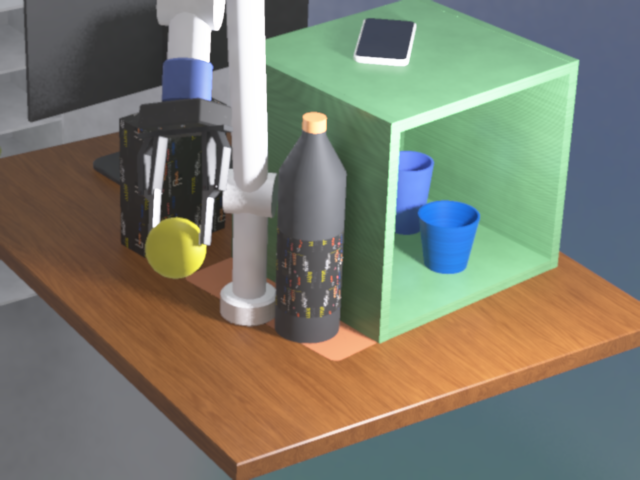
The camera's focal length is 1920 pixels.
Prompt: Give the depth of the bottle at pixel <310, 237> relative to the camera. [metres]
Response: 2.49 meters.

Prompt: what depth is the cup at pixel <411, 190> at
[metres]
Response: 2.78 meters.

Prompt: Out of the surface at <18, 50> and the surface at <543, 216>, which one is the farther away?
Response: The surface at <18, 50>.

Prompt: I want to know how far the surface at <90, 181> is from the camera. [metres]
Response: 2.99 meters.

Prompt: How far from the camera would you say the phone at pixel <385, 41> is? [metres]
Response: 2.66 meters.

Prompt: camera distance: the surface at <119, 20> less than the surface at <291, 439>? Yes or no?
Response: No.

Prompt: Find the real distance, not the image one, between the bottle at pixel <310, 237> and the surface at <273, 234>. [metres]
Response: 0.20 meters.

